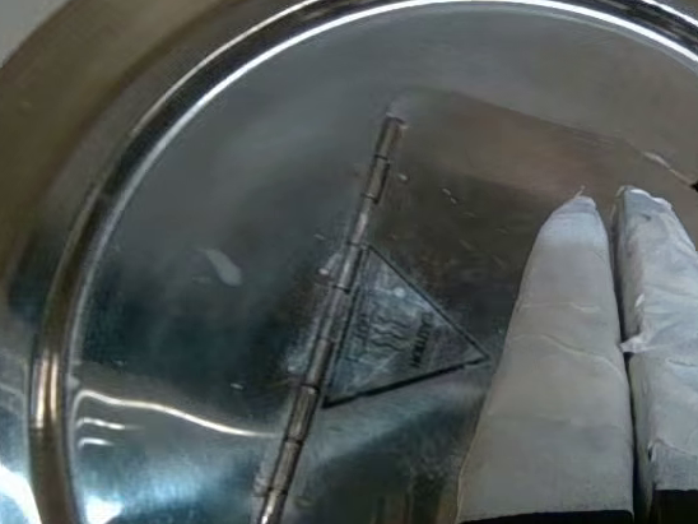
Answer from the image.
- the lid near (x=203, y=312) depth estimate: 21.3 cm
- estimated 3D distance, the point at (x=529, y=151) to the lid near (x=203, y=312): 9.3 cm
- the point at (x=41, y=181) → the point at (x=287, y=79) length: 6.5 cm
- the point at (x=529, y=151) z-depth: 22.0 cm
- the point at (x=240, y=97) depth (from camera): 22.9 cm
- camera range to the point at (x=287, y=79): 23.1 cm
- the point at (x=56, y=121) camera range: 22.6 cm
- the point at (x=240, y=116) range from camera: 22.7 cm
